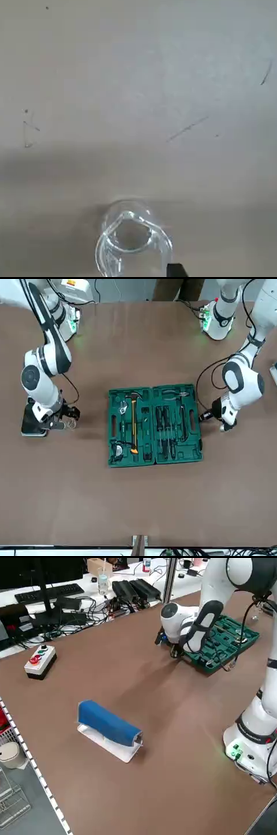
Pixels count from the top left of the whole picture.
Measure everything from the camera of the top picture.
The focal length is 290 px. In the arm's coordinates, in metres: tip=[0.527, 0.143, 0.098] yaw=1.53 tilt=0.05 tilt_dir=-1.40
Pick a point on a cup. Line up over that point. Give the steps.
Cup: at (128, 238)
Where the gripper would land: (96, 214)
Error right in the picture ≈ 0.027 m
Error up in the picture ≈ -0.021 m
Picture right, in the arm's axes = (cos(yaw), sin(yaw)) = (cos(1.53), sin(1.53)) = (0.041, 0.999)
Picture up, in the arm's axes = (-sin(yaw), cos(yaw)) = (-0.999, 0.041)
Move = error right * picture right + error up * picture up = 0.027 * (0.041, 0.999) + (-0.021) * (-0.999, 0.041) = (0.022, 0.026) m
New position = tip + move = (0.527, 0.143) + (0.022, 0.026) = (0.549, 0.169) m
Length of the move = sqrt(0.022^2 + 0.026^2) = 0.034 m
Lined up before the move (within 0.02 m)? 0.034 >= 0.02, so no
